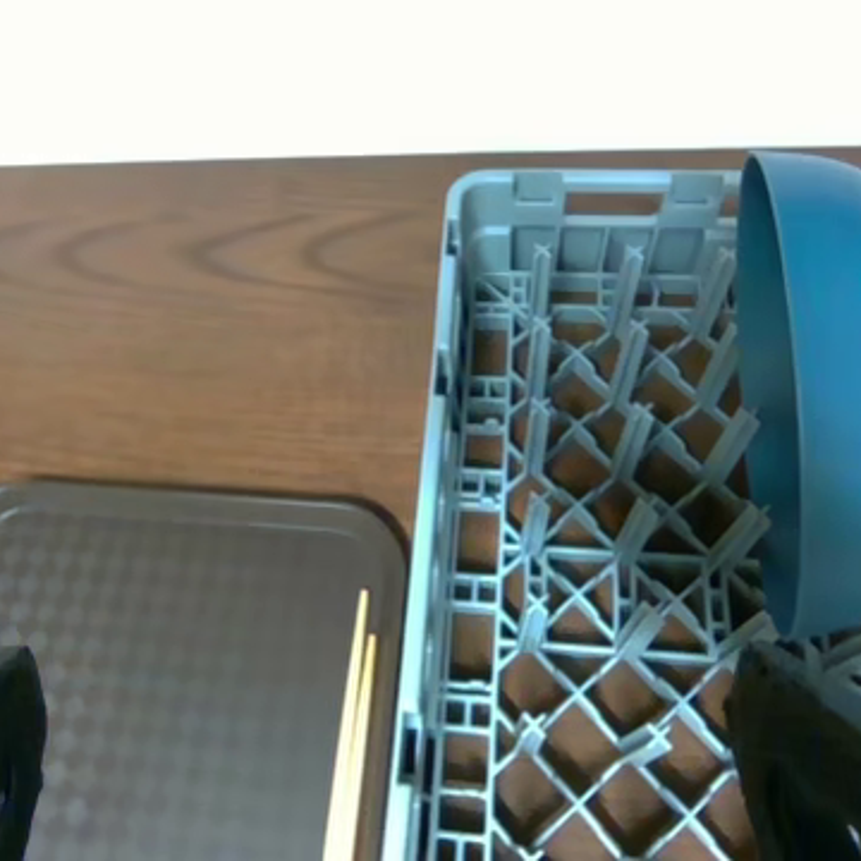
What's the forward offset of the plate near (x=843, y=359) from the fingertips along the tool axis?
Roughly 152 millimetres.
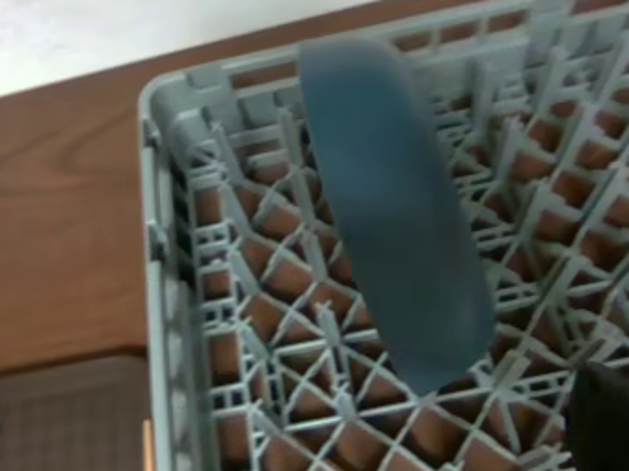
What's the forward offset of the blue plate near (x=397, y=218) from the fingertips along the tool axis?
Roughly 145 millimetres.
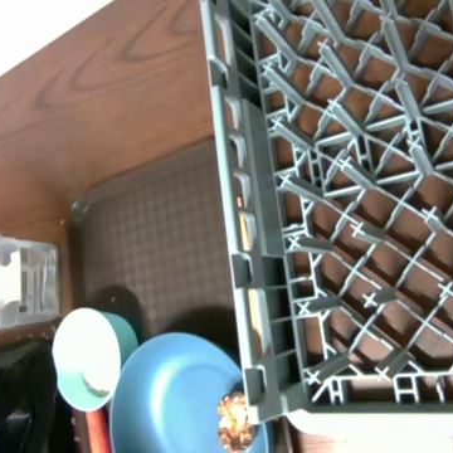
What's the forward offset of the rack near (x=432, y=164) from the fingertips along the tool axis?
Roughly 283 millimetres.
